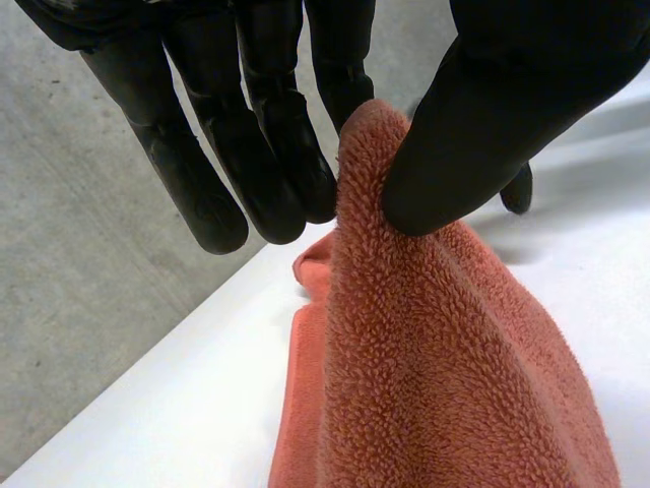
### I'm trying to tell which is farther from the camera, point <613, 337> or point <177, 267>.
Point <177, 267>

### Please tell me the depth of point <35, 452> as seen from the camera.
0.590 meters

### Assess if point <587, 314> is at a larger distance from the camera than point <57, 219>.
No

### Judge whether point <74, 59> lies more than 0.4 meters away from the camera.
Yes

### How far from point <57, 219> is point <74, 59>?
0.258 meters

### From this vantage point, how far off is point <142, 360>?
0.669 meters

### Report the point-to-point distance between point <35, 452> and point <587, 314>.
0.742 meters

